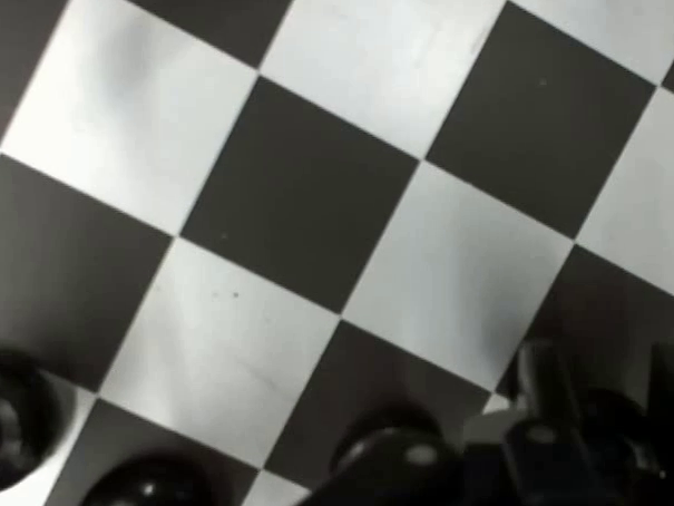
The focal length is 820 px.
Measure the straight-line distance from pixel column 111, row 288 to pixel column 146, row 445. Report lengths in mm.
Answer:
36 mm
How far is pixel column 54, row 438 to pixel column 359, row 383, in mm?
Answer:
67 mm
At what distance from the camera does pixel column 111, row 288 appear, in mm?
Answer:
187 mm
What is the distance between pixel column 564, row 93 and pixel column 136, row 478, measured point to point, in mm?
Answer:
127 mm
the depth at pixel column 146, row 445, in mm?
Answer:
190 mm
